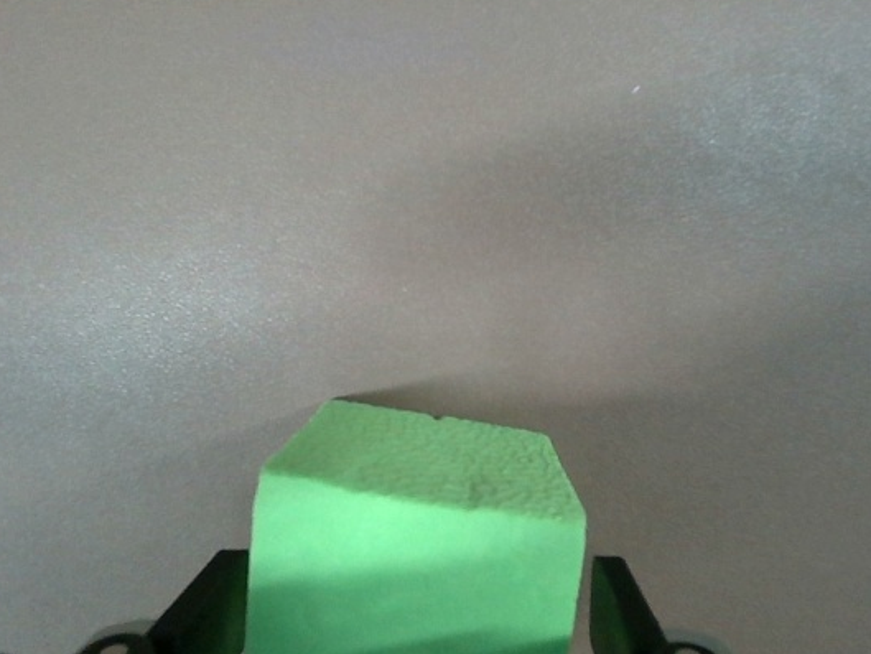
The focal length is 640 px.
Input: Homework: given the wrist camera view, must the robot's hand move up or down to point directly at the green block seen at (417, 559)?
Output: up
Input: From this vantage point, how far off is the green block seen at (417, 559), in centimeters? Leave out the unit.
Output: 11.4
